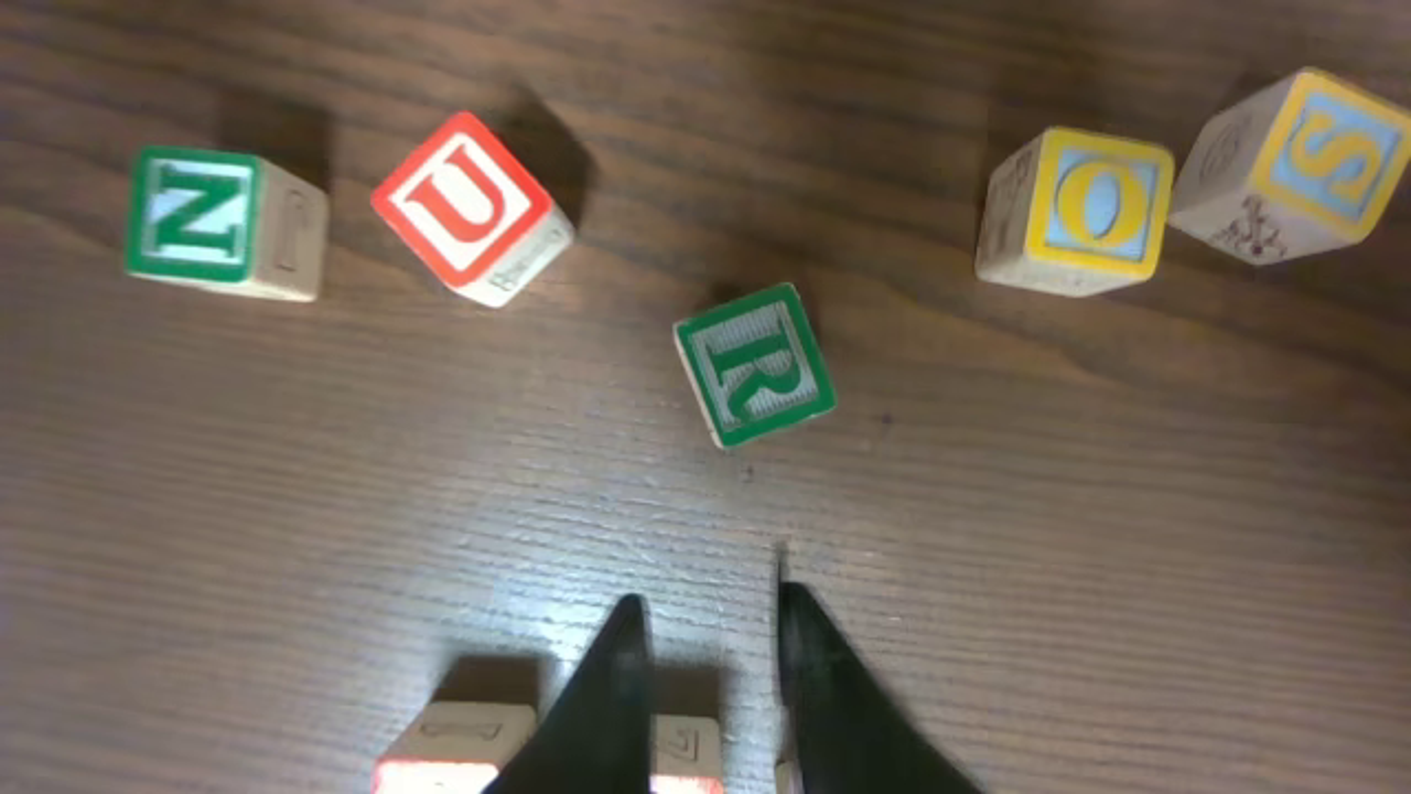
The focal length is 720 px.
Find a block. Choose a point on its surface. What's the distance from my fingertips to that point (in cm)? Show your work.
Where the fingertips would meet: pixel (697, 656), depth ≈ 9.5 cm
Block: pixel (464, 201), depth ≈ 15.8 cm
Ahead = object depth - fingertip depth = 15.8 - 9.5 = 6.3 cm
Right of the fingertips ≈ -5.2 cm
Down from the fingertips ≈ -7.7 cm
Straight-line distance = √(ahead² + right² + down²) = √(6.3² + (-5.2)² + (-7.7)²) = 11.2 cm
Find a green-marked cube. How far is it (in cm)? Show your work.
Position in the image: (746, 345)
Edge pixels: (731, 302), (778, 428)
Size in the image = √((778 - 731)² + (428 - 302)²) = 134 px
True size ≈ 2.9 cm
Depth = focal length × true size / size in the image = 720 × 2.9 / 134 = 15.6 cm
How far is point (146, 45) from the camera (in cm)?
18.9
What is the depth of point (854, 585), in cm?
18.7
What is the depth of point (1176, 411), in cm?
18.6
